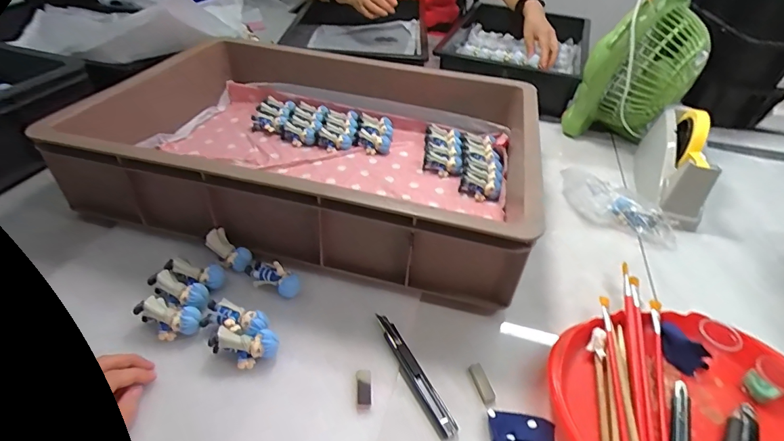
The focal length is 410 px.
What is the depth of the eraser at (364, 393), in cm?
38.8
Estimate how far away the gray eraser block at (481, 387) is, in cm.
40.5
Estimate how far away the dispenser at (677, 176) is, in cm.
63.8
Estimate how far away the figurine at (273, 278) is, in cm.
47.0
